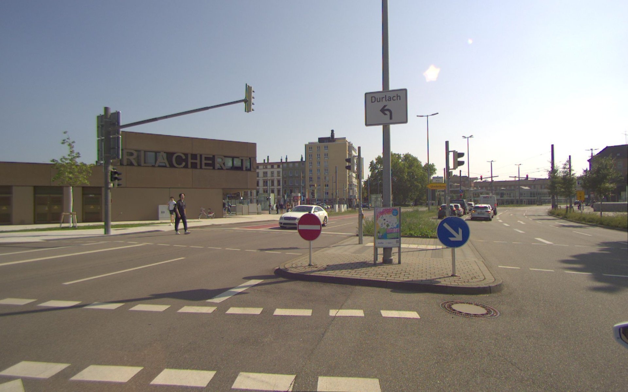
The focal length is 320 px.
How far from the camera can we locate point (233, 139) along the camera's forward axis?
32.8 m

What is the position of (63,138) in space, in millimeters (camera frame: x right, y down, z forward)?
(-15719, -3604, 20055)

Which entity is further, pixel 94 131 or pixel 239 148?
pixel 239 148

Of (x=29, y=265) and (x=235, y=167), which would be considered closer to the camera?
(x=29, y=265)

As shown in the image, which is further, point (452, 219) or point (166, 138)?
point (166, 138)

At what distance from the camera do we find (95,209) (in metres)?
26.9

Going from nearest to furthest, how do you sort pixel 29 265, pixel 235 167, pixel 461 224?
1. pixel 461 224
2. pixel 29 265
3. pixel 235 167

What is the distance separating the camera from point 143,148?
2854 cm

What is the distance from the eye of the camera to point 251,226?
18.5 m

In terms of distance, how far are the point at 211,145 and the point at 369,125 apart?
27.0m

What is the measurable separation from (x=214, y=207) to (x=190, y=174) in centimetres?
380

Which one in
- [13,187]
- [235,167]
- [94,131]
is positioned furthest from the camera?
[235,167]

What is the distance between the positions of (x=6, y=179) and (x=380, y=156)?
2944 centimetres

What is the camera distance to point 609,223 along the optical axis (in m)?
21.4

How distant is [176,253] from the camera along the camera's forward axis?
29.4 ft

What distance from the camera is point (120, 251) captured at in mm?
9306

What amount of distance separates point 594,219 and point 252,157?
29800mm

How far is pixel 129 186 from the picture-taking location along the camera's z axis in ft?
91.6

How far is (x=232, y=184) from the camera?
107 ft

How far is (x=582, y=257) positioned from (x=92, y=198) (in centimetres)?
3162

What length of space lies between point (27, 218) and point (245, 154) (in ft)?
59.4

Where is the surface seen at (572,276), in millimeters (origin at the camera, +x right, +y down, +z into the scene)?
(5271, 1544, 6615)

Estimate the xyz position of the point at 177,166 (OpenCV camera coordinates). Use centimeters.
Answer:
(-1291, -282, 2994)
